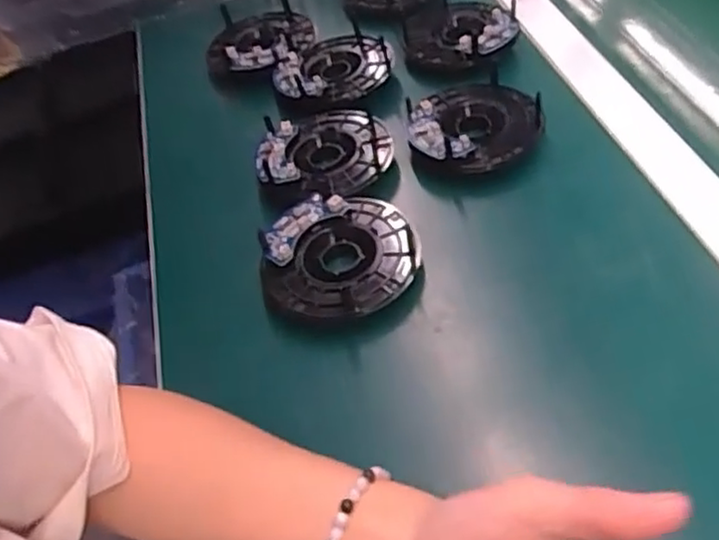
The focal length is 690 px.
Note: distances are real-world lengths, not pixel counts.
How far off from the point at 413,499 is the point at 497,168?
0.27 meters

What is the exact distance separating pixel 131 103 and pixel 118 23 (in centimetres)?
52.0

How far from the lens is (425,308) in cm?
42.4

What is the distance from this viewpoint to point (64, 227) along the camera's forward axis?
1.15 m

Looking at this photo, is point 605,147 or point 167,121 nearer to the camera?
point 605,147

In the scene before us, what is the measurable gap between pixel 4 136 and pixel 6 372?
1185 millimetres

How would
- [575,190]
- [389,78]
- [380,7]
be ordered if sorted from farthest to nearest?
[380,7] → [389,78] → [575,190]

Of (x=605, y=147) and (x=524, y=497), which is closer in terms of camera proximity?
(x=524, y=497)

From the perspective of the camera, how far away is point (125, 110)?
3.931ft

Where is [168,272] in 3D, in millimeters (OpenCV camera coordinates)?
(-124, 1, 460)

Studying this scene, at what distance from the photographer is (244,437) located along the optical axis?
0.33 meters

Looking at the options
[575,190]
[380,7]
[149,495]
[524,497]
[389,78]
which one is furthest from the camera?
[380,7]

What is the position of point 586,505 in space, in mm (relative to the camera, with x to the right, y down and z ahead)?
(73, 75, 218)

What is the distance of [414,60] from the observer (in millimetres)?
586

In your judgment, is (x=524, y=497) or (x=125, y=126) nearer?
(x=524, y=497)

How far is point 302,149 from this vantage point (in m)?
0.52

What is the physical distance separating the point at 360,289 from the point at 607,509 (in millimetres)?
233

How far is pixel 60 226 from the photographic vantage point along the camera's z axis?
115.3 centimetres

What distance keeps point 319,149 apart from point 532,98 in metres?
0.17

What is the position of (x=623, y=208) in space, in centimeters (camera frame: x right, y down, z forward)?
(17.5, -4.0, 44.3)

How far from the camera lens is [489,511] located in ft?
0.77

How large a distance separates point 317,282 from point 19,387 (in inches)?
7.67

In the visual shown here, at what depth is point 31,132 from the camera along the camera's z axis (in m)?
1.27
